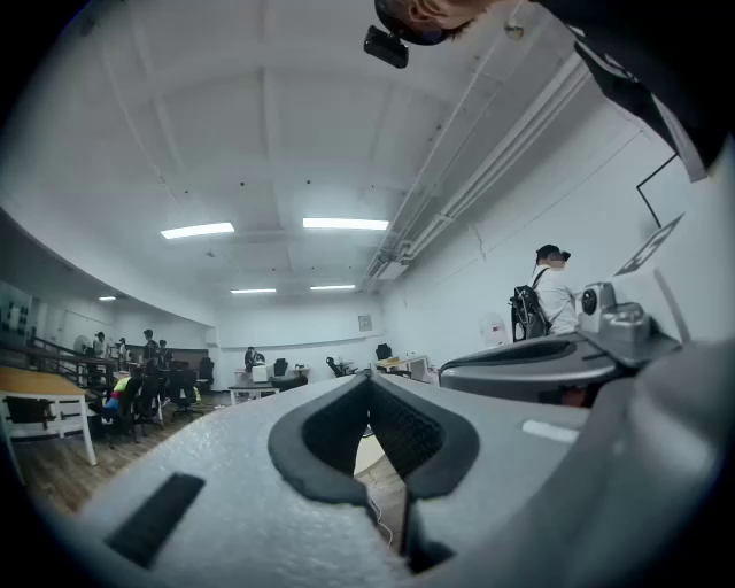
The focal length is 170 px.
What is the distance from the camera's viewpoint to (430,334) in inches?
144.01

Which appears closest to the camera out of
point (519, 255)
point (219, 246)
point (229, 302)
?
point (519, 255)

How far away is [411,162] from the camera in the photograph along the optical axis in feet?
7.78

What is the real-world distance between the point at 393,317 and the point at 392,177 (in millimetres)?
3967

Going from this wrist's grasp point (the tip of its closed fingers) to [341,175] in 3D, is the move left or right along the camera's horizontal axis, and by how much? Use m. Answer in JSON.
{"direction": "left", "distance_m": 0.428}

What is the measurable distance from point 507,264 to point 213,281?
21.426 ft

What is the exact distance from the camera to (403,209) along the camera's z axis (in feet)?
10.55

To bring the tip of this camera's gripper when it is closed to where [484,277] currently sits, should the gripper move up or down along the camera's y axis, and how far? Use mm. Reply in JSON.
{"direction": "up", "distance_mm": 231}

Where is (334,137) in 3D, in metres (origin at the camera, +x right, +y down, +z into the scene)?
(-0.450, -2.045, 1.876)

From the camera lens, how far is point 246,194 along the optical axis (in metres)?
2.32

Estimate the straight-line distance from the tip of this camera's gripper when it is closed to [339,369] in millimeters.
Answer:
4776

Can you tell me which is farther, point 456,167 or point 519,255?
point 456,167

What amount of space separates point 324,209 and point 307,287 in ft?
10.15

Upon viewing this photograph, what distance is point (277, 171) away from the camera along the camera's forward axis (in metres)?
2.14

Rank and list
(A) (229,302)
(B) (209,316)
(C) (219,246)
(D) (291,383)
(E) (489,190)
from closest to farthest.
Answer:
(D) (291,383)
(E) (489,190)
(C) (219,246)
(B) (209,316)
(A) (229,302)

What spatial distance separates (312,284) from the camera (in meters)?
4.82

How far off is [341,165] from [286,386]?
2917mm

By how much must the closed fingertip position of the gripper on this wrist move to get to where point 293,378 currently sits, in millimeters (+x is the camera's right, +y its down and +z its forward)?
(-655, 723, 1231)

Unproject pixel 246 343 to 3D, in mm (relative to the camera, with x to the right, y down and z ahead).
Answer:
(-3840, 1737, 4693)

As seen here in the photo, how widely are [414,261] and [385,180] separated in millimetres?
2109

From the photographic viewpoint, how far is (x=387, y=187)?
110.23 inches

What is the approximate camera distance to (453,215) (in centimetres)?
241.5

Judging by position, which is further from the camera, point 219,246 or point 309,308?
point 309,308

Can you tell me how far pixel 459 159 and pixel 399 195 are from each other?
1.24 metres

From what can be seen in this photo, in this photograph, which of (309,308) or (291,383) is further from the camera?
(309,308)

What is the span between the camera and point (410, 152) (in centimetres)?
220.1

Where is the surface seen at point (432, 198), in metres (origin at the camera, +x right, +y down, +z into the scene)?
(1.245, -1.770, 3.043)
